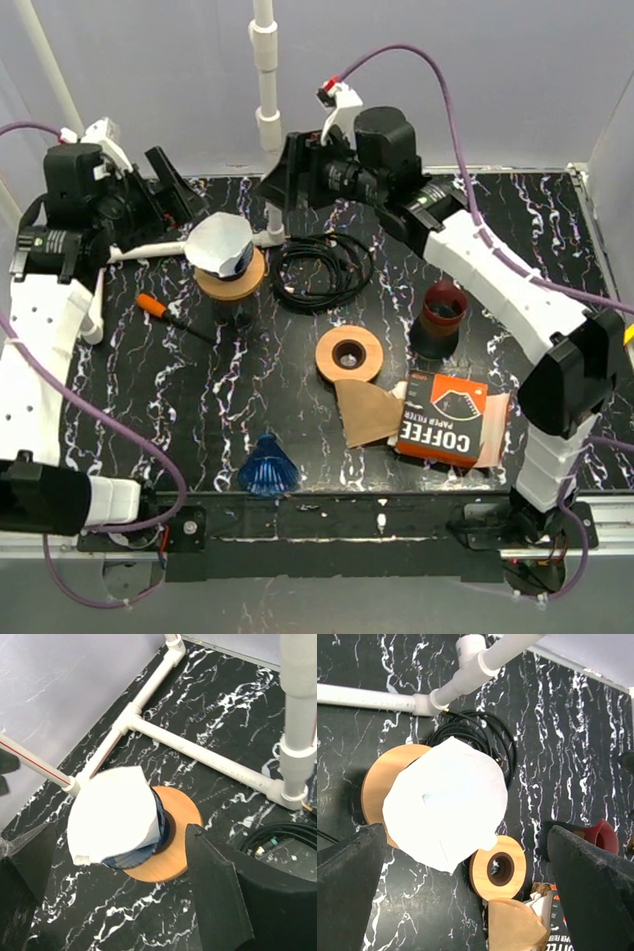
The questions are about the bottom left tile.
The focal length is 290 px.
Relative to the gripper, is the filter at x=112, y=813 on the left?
Yep
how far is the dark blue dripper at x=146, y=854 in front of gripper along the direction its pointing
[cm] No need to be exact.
6 cm
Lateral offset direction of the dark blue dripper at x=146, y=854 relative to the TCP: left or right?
Right
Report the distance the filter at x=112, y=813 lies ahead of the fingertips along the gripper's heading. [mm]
77 mm
